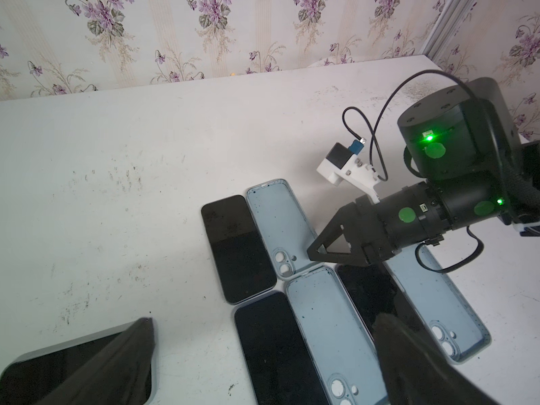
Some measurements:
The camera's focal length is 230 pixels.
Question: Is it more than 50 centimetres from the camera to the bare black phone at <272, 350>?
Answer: no

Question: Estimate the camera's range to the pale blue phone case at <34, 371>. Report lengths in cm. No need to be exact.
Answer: 24 centimetres

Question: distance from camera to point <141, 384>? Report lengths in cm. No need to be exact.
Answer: 9 centimetres

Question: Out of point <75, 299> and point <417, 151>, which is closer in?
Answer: point <417, 151>

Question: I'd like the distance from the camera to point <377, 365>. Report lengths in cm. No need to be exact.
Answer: 27 centimetres

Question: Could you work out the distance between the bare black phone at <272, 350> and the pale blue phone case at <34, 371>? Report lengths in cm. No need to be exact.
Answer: 25 centimetres

